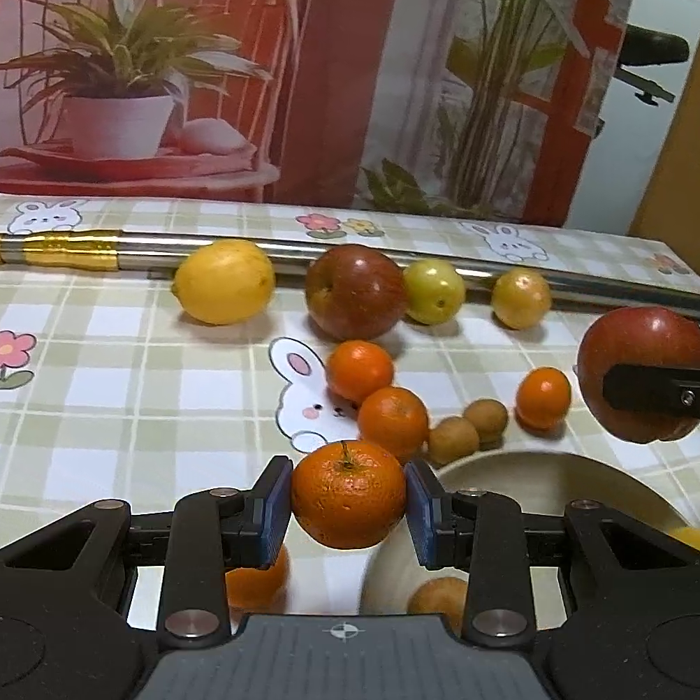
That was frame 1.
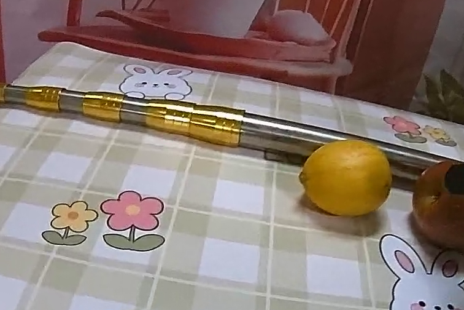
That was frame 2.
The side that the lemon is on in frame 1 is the left.
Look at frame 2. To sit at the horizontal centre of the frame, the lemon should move left.
